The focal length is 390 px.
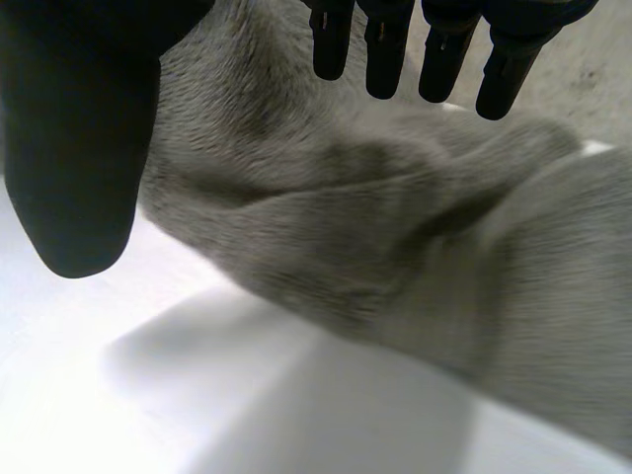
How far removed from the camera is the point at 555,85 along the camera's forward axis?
1.717 feet

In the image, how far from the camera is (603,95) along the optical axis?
0.50 meters

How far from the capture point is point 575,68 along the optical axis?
505 mm

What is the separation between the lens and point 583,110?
0.52 meters

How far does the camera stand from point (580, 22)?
0.49 meters

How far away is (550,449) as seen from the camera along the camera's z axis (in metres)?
0.12

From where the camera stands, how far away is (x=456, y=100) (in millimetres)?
602
